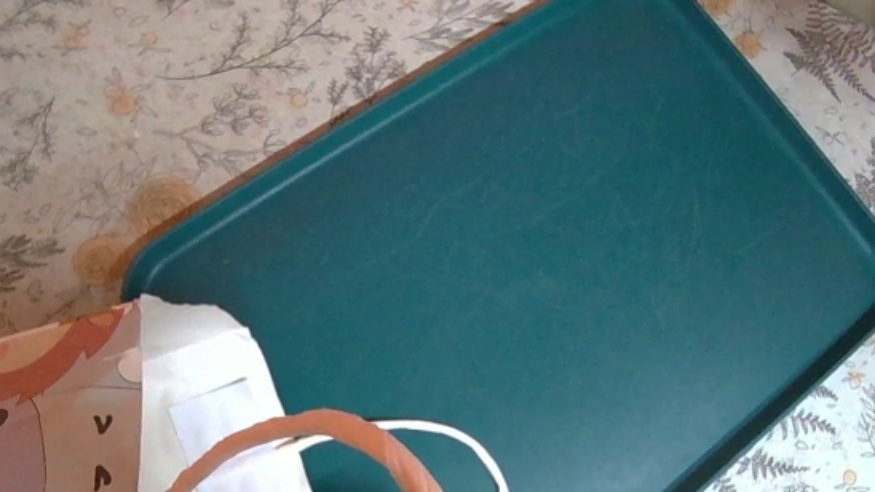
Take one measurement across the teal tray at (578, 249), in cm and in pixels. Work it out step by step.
True span: about 27.3 cm
Edge pixels: (373, 106), (702, 487)
Apparent span = sqrt((702 - 373)^2 + (487 - 106)^2) = 503 px
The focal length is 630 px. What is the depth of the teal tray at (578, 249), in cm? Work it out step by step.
Distance from the camera = focal length * true span / apparent span = 630 * 27.3 / 503 = 34.2 cm
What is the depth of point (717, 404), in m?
0.343
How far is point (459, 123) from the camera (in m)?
0.353
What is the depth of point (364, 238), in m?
0.333
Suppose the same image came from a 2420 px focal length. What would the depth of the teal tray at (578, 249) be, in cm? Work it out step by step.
Distance from the camera = focal length * true span / apparent span = 2420 * 27.3 / 503 = 131.3 cm
